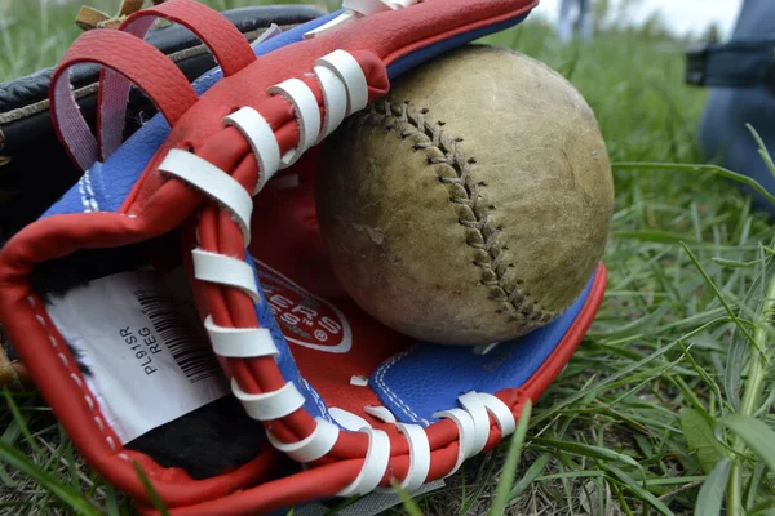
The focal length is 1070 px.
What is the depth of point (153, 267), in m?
0.268
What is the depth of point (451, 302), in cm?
25.9
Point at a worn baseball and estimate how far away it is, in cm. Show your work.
Location: (468, 199)
Opposite edges: (362, 307), (576, 90)
Size in pixels = sqrt((576 - 362)^2 + (307 - 90)^2) = 305 px
Physical size ≈ 7.4 cm
Depth = focal length * physical size / size in pixels = 1070 * 7.4 / 305 = 26.0 cm
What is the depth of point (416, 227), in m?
0.254
